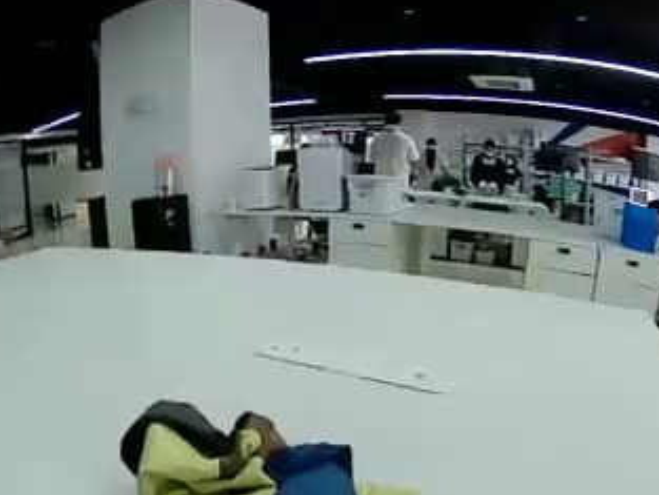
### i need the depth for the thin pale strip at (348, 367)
Approx. 62 centimeters

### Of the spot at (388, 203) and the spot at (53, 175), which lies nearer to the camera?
The spot at (388, 203)

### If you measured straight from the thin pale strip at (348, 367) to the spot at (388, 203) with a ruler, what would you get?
Approx. 206 centimeters

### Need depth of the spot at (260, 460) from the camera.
Approx. 31 centimeters

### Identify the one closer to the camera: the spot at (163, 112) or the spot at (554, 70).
The spot at (163, 112)

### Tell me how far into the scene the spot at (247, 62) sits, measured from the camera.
Approx. 329 centimeters

